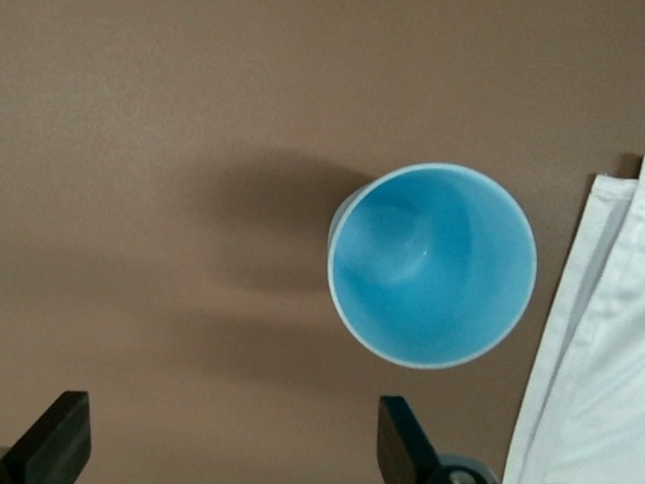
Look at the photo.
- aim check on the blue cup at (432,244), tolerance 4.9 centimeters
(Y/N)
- N
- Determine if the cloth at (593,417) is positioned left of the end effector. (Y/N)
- N
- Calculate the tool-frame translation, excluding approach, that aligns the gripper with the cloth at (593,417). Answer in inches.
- 8 inches right and 2 inches down
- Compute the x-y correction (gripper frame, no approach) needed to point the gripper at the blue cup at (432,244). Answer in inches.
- 4 inches right and 2 inches up
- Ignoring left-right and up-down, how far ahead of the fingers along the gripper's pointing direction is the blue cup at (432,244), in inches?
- 4 inches
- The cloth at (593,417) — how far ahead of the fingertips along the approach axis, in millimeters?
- 104 millimeters
